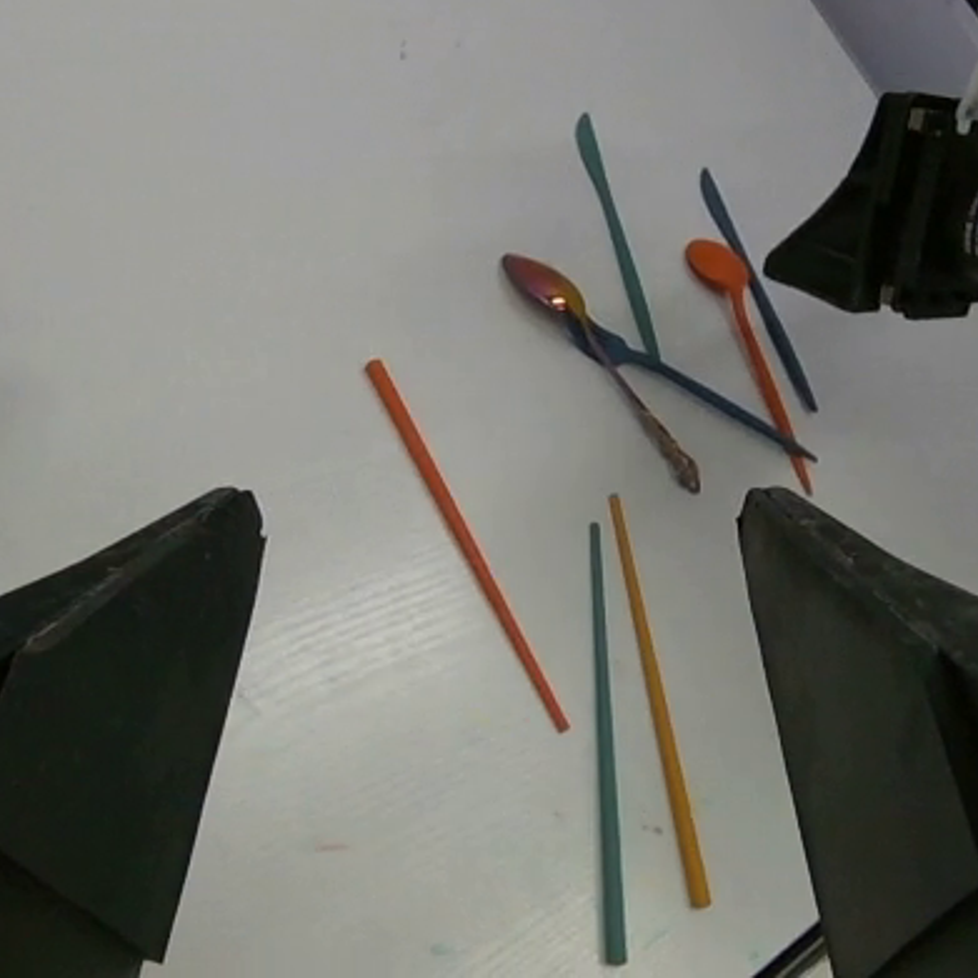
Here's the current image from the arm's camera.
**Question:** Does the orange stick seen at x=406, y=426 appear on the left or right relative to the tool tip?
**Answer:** From what I can see, left.

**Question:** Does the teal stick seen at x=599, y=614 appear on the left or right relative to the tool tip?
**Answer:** From what I can see, right.

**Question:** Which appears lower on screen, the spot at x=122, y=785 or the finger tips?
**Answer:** In the photo, the spot at x=122, y=785 appears lower than the finger tips.

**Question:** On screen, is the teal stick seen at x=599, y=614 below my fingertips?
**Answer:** Yes.

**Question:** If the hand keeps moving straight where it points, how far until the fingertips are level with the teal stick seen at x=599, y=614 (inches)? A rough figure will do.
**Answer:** I'd say 5 inches.

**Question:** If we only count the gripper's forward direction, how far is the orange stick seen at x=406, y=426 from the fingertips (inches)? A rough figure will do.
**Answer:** 8 inches ahead.

